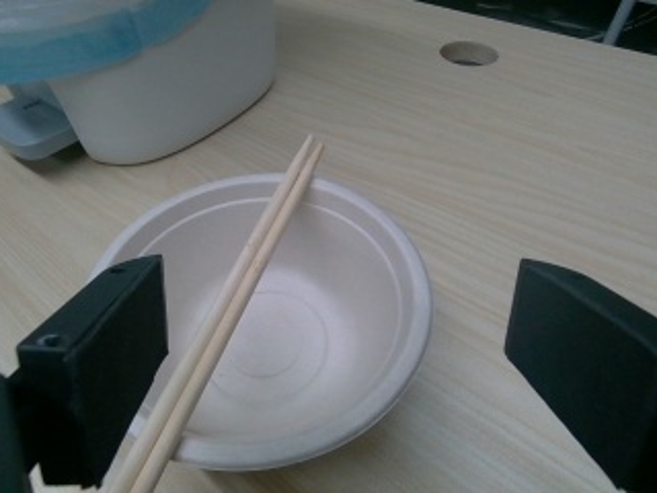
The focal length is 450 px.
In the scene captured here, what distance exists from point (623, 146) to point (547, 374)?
0.279 m

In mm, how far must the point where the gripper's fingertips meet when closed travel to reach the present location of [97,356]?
60

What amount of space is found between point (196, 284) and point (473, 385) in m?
0.130

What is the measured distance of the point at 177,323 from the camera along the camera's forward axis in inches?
7.84

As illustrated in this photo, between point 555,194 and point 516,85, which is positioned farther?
point 516,85

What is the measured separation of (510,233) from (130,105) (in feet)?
0.739

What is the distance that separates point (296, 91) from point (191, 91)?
105 mm

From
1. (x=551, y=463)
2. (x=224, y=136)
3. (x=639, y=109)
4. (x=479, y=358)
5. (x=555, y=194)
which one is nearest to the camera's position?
(x=551, y=463)

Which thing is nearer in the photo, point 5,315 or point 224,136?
point 5,315

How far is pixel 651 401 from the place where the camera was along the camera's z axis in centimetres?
6.8

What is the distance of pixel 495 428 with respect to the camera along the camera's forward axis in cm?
17.8

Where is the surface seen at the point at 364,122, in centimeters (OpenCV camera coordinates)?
(2.5, -8.9, 32.4)

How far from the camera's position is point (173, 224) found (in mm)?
200

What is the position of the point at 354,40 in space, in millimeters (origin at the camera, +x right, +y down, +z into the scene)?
(23, -192, 418)

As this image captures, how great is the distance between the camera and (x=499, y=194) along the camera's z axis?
0.896 ft

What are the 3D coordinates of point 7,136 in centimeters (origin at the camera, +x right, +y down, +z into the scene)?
(-19.7, -6.7, 25.6)

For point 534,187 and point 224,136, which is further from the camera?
point 224,136

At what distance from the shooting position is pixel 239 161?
0.291 m

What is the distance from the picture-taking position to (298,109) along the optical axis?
335mm

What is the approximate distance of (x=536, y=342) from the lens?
0.094 meters

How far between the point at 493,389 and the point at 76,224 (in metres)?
0.233

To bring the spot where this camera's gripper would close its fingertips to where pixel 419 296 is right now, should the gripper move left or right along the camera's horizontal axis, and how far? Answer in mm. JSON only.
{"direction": "right", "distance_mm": 33}

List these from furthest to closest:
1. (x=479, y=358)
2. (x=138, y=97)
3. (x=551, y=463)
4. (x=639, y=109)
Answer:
(x=639, y=109), (x=138, y=97), (x=479, y=358), (x=551, y=463)

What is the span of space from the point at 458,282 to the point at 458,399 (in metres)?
0.062

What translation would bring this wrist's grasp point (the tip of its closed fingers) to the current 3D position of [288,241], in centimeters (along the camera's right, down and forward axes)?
(-2.0, -0.9, 10.3)

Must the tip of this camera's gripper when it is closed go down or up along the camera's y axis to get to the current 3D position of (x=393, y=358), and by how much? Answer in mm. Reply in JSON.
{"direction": "down", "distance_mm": 31}

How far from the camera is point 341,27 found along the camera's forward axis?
0.437 metres
